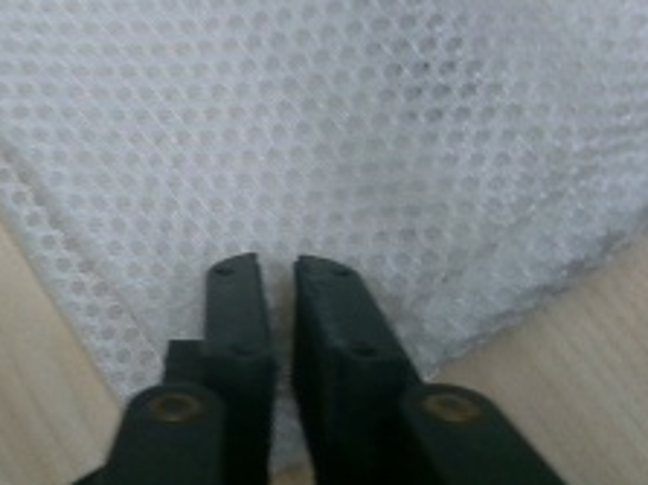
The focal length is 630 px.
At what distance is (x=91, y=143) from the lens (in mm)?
115

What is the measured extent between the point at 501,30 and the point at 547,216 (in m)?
0.035

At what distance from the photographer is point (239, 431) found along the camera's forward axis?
0.071 meters

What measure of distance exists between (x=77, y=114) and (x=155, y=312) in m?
0.043

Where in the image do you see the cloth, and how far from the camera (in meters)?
(364, 82), 0.118 meters

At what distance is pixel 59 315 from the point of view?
0.374 ft

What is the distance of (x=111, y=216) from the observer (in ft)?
0.373

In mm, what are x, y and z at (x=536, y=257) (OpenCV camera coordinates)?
(33, 2, 108)

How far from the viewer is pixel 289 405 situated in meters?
0.101

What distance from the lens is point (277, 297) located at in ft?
0.340

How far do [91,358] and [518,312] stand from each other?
76mm

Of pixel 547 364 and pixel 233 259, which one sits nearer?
pixel 233 259

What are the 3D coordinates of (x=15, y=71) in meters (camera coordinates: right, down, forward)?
(-0.059, -0.033, 0.115)

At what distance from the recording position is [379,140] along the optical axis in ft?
0.358

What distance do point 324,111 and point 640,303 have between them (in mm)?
65

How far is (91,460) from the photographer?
0.369 feet
